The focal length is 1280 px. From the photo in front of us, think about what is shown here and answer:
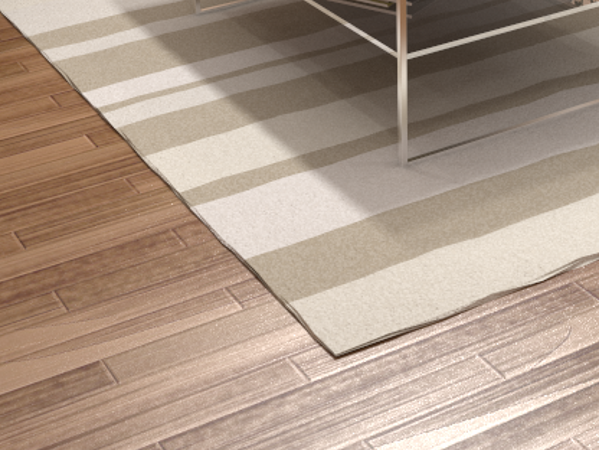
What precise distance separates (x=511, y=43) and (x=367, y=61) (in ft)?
1.30

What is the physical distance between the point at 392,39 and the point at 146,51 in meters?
0.91

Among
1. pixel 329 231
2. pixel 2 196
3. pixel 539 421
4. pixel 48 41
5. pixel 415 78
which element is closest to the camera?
pixel 539 421

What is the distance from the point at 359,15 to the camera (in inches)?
115

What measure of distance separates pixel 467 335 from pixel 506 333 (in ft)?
0.23

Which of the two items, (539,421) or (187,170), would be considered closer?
(539,421)

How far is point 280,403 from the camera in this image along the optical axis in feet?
7.13

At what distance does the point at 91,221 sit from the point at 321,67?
880 mm

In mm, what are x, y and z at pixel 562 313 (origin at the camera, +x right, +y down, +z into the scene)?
(481, 161, 2350)

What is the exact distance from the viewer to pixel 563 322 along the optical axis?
2.33 metres

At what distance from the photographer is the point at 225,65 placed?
3.35 m

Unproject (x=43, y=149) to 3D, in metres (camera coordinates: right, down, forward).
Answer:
(-0.60, -0.18, 3.01)

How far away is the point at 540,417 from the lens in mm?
2109

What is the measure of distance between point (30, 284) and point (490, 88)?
127 cm

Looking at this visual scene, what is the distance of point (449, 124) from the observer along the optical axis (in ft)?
9.82

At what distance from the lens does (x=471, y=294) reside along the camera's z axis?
2399 mm

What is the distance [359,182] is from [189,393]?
0.76 meters

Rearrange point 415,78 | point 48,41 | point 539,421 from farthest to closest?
point 48,41
point 415,78
point 539,421

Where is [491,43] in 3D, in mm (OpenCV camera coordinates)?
(514, -483, 3390)

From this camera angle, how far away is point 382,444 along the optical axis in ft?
6.80

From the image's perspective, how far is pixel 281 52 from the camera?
3406 mm

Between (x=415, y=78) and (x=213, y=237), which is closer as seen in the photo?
(x=213, y=237)

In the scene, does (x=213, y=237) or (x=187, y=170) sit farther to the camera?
(x=187, y=170)
